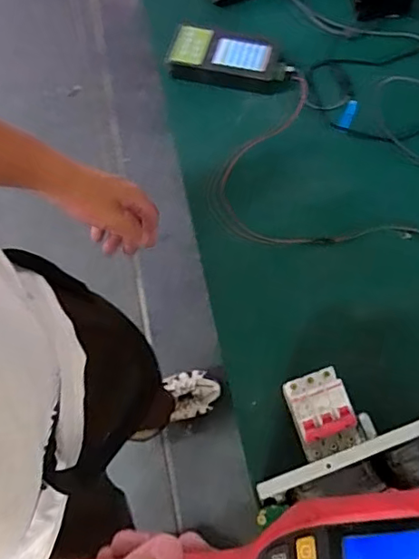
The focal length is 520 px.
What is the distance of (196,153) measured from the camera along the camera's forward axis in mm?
683

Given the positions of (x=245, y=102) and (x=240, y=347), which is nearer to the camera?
(x=240, y=347)

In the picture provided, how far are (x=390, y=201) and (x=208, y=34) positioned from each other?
0.347 metres

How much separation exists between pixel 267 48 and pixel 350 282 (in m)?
0.351

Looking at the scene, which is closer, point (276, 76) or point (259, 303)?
point (259, 303)

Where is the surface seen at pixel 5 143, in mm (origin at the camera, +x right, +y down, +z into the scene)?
(-188, -129, 505)

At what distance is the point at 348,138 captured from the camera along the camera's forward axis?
2.223 feet

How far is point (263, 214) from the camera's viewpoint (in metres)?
0.657

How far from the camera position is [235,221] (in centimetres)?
65.8

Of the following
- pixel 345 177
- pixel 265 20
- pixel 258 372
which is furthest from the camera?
pixel 265 20

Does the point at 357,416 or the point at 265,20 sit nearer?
the point at 357,416

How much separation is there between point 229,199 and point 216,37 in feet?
0.791

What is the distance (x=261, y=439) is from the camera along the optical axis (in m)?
0.575

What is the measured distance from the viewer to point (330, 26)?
2.411 feet

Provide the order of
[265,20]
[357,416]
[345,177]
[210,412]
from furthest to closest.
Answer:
[210,412] > [265,20] > [345,177] > [357,416]

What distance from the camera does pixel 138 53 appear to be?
1.676 m

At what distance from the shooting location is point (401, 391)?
1.858 ft

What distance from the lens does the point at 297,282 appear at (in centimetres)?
61.8

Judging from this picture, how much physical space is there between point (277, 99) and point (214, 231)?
0.219 meters

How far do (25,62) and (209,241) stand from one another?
1.504 meters

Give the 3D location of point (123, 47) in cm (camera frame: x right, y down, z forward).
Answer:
(-28.3, -77.6, 171.1)

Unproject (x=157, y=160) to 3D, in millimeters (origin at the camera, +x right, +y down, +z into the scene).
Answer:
(-162, -386, 1672)

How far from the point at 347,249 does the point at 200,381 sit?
82.4cm
